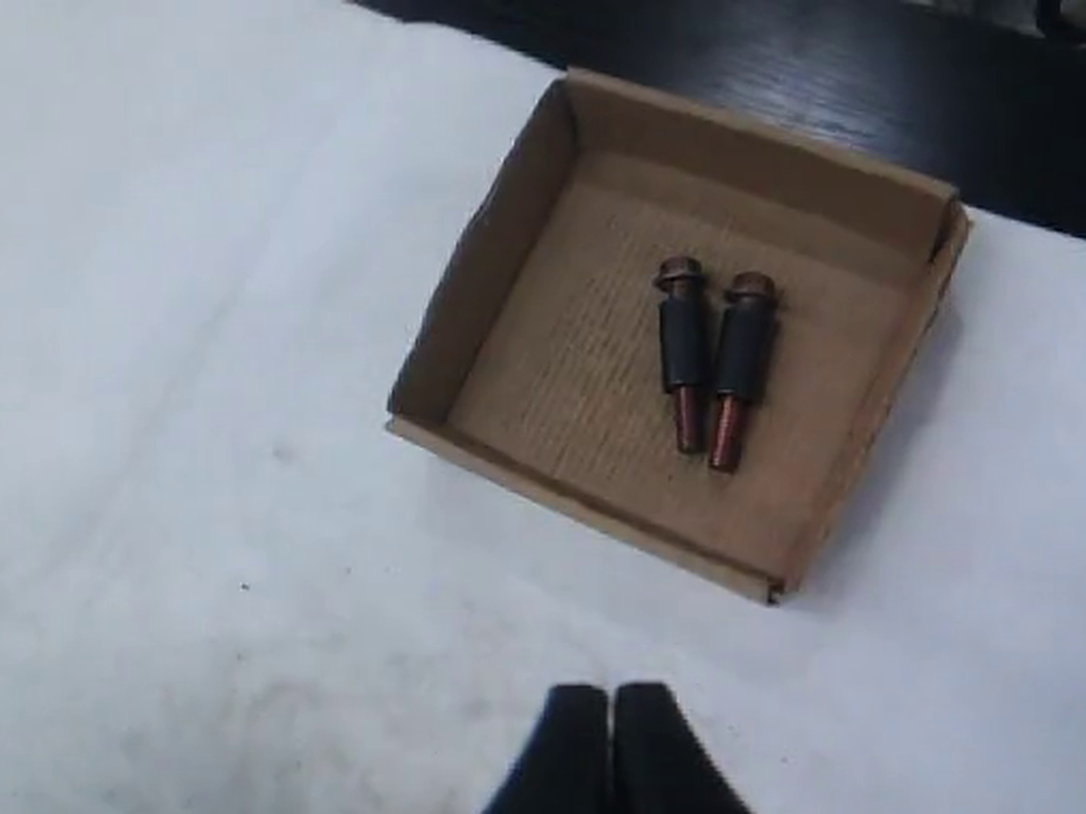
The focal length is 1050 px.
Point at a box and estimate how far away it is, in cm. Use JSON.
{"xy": [585, 504], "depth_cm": 36.5}
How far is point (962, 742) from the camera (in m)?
0.35
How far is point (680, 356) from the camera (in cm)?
38.2
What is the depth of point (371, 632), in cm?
40.2
